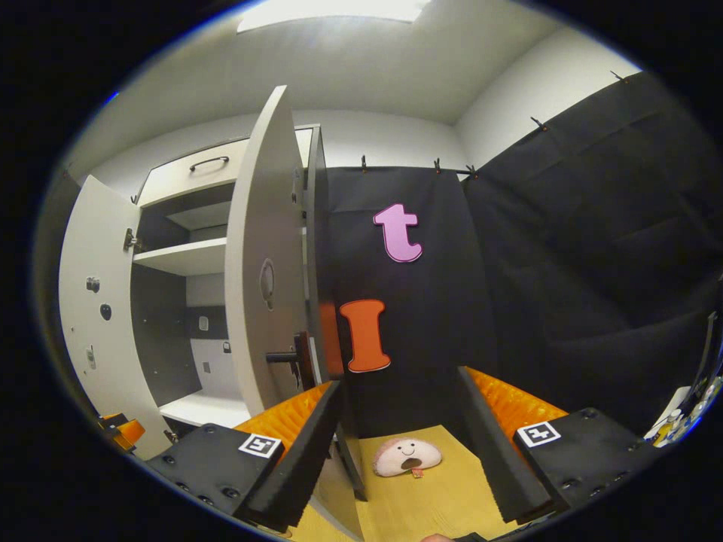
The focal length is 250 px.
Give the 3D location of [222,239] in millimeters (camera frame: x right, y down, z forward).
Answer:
(-276, -72, 416)

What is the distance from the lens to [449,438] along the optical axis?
2.255 feet

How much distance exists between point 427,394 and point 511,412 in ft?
3.013

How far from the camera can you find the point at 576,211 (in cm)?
50.0

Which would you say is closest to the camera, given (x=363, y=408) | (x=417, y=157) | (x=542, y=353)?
(x=542, y=353)

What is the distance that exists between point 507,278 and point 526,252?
0.477ft

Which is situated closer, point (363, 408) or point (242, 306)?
point (242, 306)

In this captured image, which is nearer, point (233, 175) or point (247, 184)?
point (247, 184)

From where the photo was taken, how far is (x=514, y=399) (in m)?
0.084

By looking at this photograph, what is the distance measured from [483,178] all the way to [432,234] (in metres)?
0.426

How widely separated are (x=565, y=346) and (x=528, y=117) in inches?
60.20

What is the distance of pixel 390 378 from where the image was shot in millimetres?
850

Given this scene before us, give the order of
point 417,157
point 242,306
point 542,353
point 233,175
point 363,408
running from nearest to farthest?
1. point 242,306
2. point 233,175
3. point 542,353
4. point 363,408
5. point 417,157

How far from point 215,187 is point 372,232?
2.080ft

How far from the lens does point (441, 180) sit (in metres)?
1.030

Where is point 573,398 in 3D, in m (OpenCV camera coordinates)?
(0.704, 0.499, 0.461)

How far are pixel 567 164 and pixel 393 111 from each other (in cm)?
177.8

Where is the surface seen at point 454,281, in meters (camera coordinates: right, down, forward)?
(0.372, 0.049, 0.913)

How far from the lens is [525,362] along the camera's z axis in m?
0.705

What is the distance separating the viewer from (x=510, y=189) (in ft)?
2.560

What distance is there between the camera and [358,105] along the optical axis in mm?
1623

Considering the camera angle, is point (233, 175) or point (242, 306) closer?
point (242, 306)

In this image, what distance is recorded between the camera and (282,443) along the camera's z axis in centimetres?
7.0
